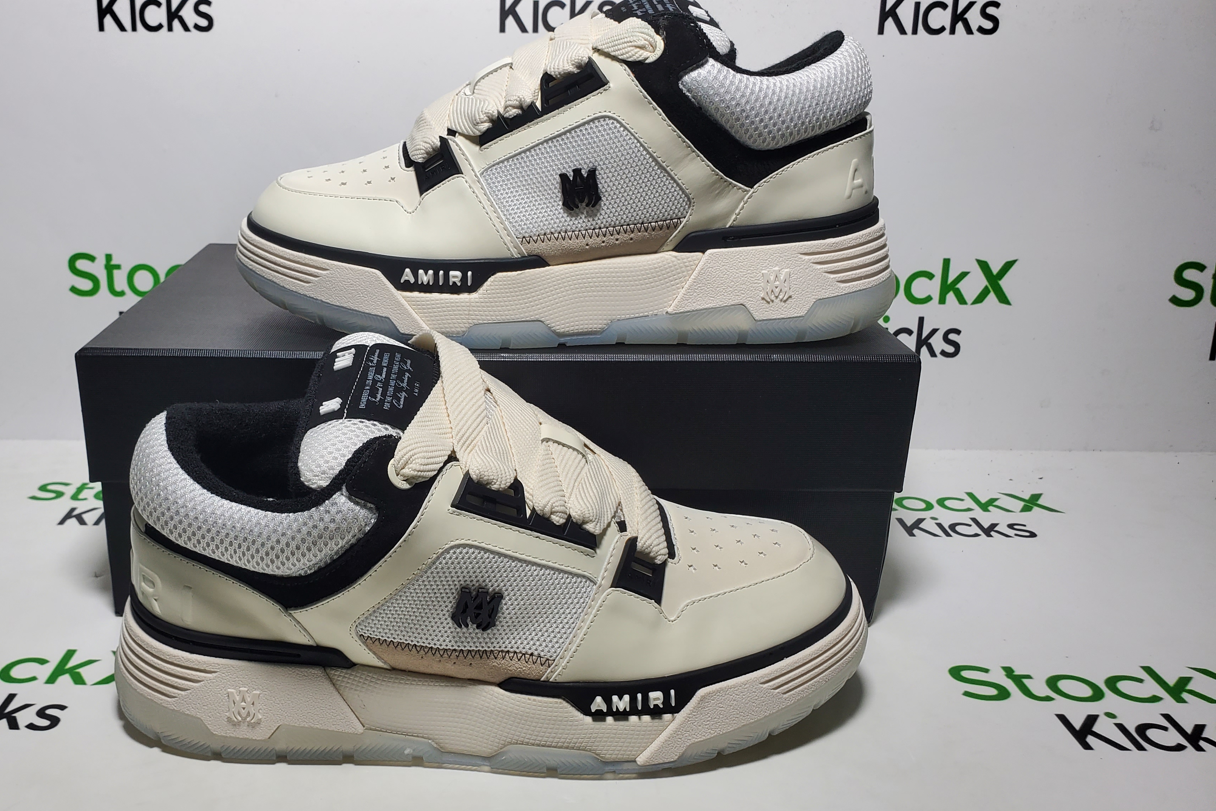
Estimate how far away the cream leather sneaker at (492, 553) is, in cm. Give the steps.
Edges: (128, 567), (861, 600)
Real size across the view: about 28.8 cm
Apparent size = sqrt((861 - 128)^2 + (600 - 567)^2) = 734 px
Focal length: about 1070 px
Distance = focal length * real size / apparent size = 1070 * 28.8 / 734 = 42.0 cm
